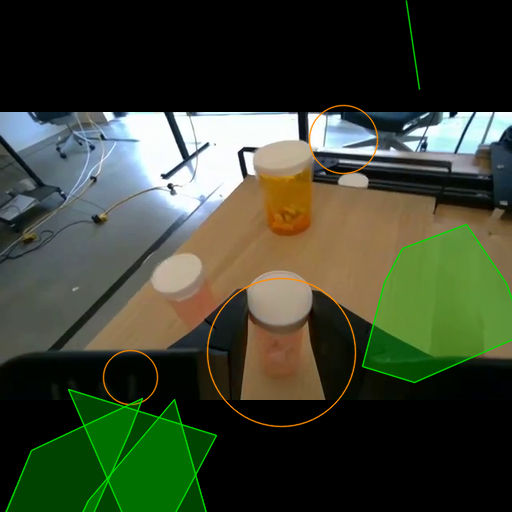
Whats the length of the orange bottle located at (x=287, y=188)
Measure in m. 0.075 metres
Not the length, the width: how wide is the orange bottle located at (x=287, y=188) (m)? 0.039 metres
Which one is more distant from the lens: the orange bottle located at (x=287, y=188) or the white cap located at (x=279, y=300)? The orange bottle
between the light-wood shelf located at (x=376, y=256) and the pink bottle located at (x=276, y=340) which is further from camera The light-wood shelf
